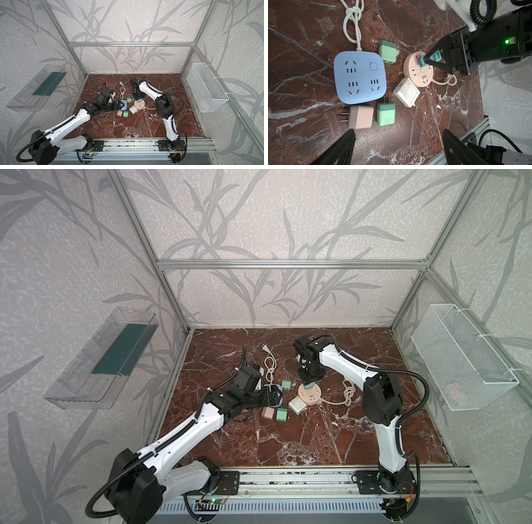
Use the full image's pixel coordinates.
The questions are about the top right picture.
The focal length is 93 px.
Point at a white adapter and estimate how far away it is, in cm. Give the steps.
Pixel: (406, 92)
Opposite edges: (399, 99), (414, 85)
Apparent span = sqrt((414 - 399)^2 + (99 - 85)^2) = 21 px
True span: about 5.6 cm
Depth = focal length * true span / apparent span = 93 * 5.6 / 21 = 24.8 cm
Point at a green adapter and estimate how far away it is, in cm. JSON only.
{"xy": [387, 52], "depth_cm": 22.8}
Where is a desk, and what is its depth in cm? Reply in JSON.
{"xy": [425, 121], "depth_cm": 31.2}
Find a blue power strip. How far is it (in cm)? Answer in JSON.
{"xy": [359, 77], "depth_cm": 18.7}
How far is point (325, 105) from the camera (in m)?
0.180
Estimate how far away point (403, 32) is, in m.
0.289
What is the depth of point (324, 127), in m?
0.178
